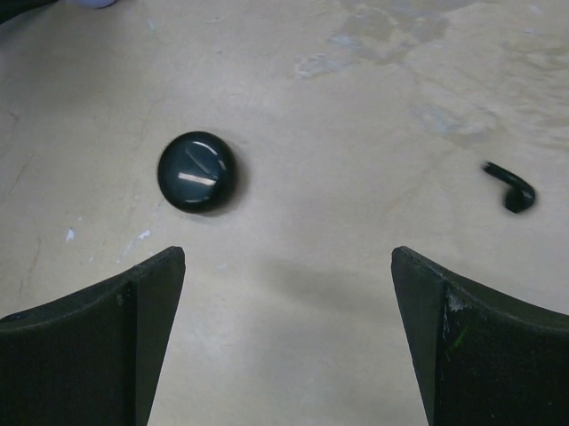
fingertips to the black round case at column 196, row 171, forward component along the approach axis only?
A: 4.4 cm B: 6.4 cm C: 9.3 cm
B
how much do we shift the wrist sideways to center the fingers on the black round case at column 196, row 171
A: 5.2 cm right B: 5.2 cm left
B
